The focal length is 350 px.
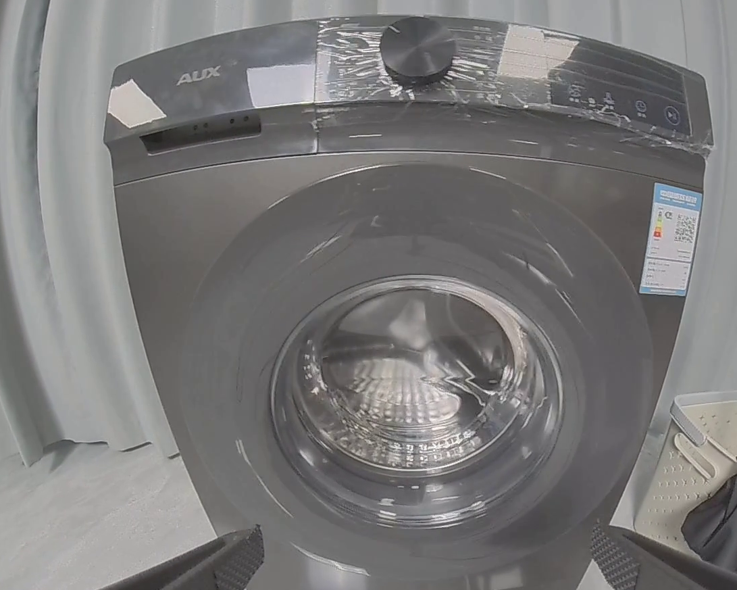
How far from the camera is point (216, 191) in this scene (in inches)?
11.85

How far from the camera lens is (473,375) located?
0.363 meters

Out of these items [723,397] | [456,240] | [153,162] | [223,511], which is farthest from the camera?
[723,397]

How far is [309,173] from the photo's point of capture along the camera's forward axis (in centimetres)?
28.9

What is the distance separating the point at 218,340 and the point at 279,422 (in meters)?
0.106

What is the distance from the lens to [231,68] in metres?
0.272

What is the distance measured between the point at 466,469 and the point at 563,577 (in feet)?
0.996

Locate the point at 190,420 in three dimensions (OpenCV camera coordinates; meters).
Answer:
(-0.184, 0.121, 0.328)

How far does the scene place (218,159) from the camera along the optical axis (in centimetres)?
29.3

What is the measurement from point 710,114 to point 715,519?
0.550 meters

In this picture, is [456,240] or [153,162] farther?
[153,162]

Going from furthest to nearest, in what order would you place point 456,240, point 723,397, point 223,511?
point 723,397 → point 223,511 → point 456,240

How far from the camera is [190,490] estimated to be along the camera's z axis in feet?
2.686

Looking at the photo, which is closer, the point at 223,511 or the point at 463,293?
the point at 463,293

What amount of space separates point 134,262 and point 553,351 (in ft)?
1.353

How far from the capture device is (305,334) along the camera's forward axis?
328mm

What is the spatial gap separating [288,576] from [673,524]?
2.315 feet

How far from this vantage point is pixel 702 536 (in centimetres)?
30.5

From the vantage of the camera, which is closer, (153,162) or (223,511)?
(153,162)

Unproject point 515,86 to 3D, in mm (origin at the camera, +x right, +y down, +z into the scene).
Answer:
(110, -171, 251)

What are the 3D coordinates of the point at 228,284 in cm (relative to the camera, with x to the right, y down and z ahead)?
(-11.5, -1.1, 28.8)

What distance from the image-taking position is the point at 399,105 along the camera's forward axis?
0.870 feet

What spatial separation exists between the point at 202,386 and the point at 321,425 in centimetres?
16.9
